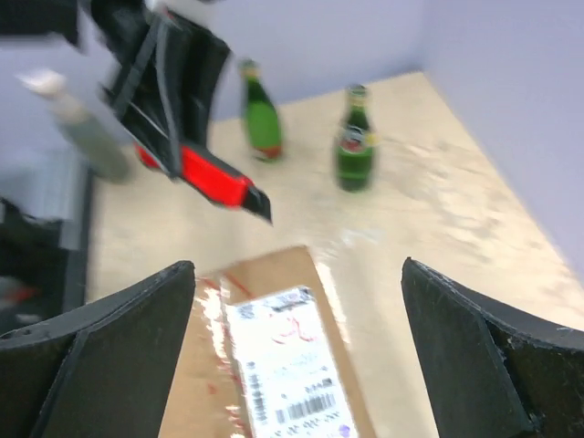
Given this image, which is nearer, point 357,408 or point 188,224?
point 357,408

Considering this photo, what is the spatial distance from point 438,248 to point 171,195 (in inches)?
18.35

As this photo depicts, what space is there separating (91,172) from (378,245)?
0.569 metres

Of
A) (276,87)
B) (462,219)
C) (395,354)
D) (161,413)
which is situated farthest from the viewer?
(276,87)

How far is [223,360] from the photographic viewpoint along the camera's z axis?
303 millimetres

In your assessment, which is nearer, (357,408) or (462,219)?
(357,408)

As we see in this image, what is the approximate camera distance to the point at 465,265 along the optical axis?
52.7cm

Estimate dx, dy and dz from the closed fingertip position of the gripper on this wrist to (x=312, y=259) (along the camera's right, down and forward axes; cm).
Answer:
(1.4, 1.6, 20.2)

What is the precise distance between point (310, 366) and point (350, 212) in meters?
0.339

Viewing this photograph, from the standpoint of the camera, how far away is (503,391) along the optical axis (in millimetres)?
77

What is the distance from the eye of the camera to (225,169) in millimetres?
286

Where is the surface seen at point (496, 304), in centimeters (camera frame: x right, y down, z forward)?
(5.4, 2.2, 9.8)

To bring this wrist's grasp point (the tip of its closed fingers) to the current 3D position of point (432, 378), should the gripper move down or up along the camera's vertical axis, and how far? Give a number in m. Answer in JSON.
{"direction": "down", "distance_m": 0.032}

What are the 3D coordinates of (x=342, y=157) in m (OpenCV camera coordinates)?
(0.067, -0.103, 0.552)

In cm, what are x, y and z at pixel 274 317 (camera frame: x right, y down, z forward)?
(-2.2, 8.3, 32.1)

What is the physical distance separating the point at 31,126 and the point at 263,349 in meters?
0.682

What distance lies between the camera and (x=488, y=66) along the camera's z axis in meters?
0.562

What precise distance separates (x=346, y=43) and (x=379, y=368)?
1.971 feet

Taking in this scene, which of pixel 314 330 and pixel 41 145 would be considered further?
pixel 41 145

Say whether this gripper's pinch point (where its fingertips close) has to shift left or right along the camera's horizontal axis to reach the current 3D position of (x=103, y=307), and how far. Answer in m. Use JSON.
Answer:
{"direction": "left", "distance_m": 0.049}

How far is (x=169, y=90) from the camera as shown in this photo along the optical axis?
29.3cm

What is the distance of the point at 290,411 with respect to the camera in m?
0.279

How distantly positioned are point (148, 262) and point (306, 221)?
0.266m

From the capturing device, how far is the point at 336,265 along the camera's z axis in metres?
0.547

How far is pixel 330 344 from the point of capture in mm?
306

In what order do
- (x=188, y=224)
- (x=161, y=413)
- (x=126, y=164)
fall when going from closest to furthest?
(x=161, y=413) < (x=188, y=224) < (x=126, y=164)

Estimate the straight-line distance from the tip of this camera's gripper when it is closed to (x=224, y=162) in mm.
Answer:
170
